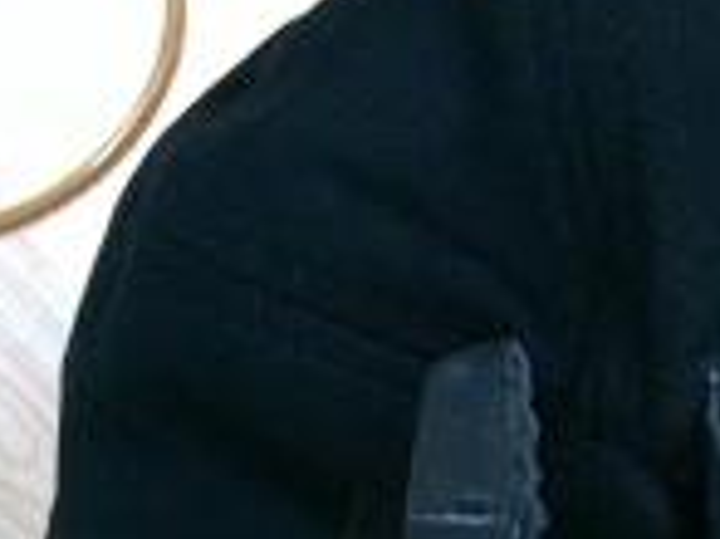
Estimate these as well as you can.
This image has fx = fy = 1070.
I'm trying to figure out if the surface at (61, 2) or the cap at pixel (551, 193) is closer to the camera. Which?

The cap at pixel (551, 193).

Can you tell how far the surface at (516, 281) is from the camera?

Roughly 11.1 cm.

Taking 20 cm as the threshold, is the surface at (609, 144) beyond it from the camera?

No.

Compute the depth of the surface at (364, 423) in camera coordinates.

Roughly 11.5 cm.

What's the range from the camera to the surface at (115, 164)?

Roughly 34.4 cm.

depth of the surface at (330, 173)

Roughly 12.0 cm.

